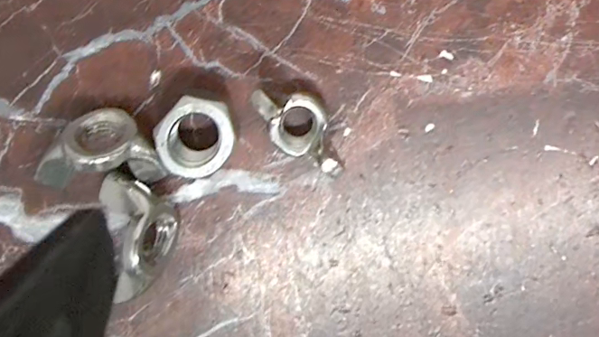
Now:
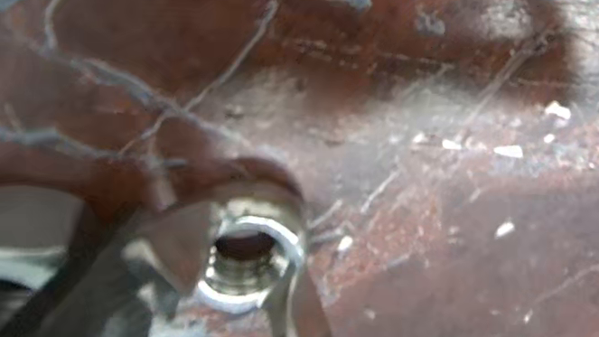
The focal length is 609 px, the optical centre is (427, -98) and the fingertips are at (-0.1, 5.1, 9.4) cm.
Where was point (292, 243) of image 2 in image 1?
[320, 122]
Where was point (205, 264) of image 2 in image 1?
[280, 134]
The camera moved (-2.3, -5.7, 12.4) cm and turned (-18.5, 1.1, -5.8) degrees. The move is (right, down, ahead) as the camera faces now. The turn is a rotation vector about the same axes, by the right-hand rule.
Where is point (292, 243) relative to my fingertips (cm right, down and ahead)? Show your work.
Same point in image 1: (320, 122)
Lens distortion: small
With the camera's turn undone = (320, 122) rotated by (18.5, -1.1, 5.8) degrees = (303, -94)
Disparity in y = -94 − 243 = -337 px
Pixels from centre = -94 − (-98) = 4 px
Depth = (focal length × move down − pixels from centre × move ahead) ÷ disparity = (609 × (-5.7) − 4 × 12.4) ÷ (-337) = (-3471.3 − 49.6) ÷ (-337) = -3520.9 ÷ (-337) = 10.4 cm
Right of the camera ≈ -2.3 cm
Down from the camera ≈ 5.4 cm
From the fingertips = (right, down, depth) − fingertips = (-2.3, 5.4, 10.4) − (-0.1, 5.1, 9.4) = (-2.2, 0.3, 1.0) cm
If I closed now, would that point be between the fingertips? maybe
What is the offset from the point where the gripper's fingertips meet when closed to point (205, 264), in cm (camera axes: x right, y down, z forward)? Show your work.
Same point in image 1: (280, 134)
Lens distortion: small
With the camera's turn undone = (280, 134) rotated by (18.5, -1.1, 5.8) degrees = (265, -87)
Disparity in y = -87 − 264 = -351 px
Pixels from centre = -87 − (-98) = 11 px
Depth = (focal length × move down − pixels from centre × move ahead) ÷ disparity = (609 × (-5.7) − 11 × 12.4) ÷ (-351) = (-3471.3 − 136.4) ÷ (-351) = -3607.7 ÷ (-351) = 10.3 cm
Right of the camera ≈ -3.8 cm
Down from the camera ≈ 5.7 cm
From the fingertips = (right, down, depth) − fingertips = (-3.8, 5.7, 10.3) − (-0.1, 5.1, 9.4) = (-3.7, 0.6, 0.9) cm
If I closed now, would that point be between the fingertips? maybe
